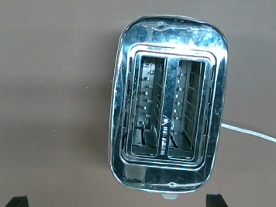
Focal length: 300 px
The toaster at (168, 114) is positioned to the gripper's right.
